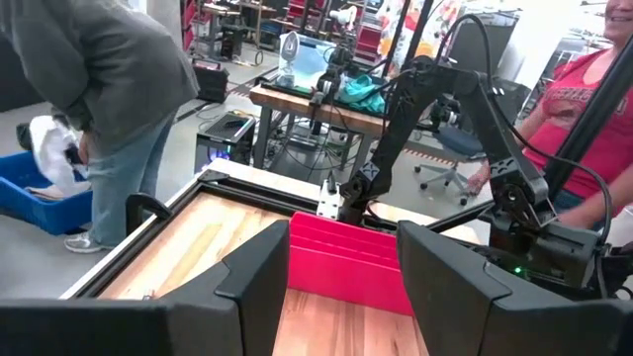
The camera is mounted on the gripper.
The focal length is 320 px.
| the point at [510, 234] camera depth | 0.480 metres |
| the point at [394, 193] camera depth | 2.935 metres |
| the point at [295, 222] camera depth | 0.605 metres |
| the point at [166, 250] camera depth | 0.581 metres |
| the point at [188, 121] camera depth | 3.425 metres |
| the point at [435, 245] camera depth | 0.083 metres |
